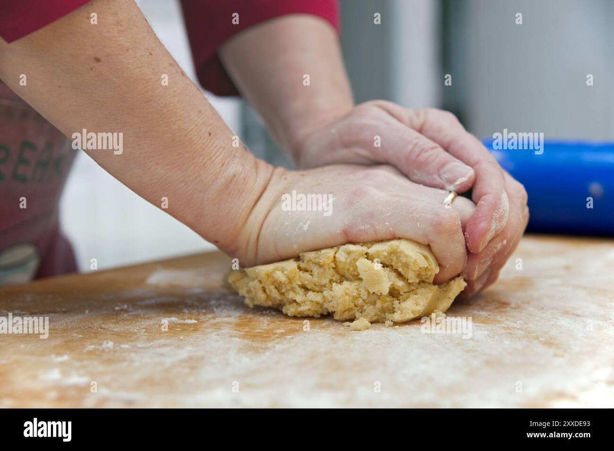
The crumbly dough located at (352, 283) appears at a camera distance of 46.5 cm.
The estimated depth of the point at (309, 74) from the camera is 59.0 cm.
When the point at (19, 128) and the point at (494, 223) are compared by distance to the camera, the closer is the point at (494, 223).
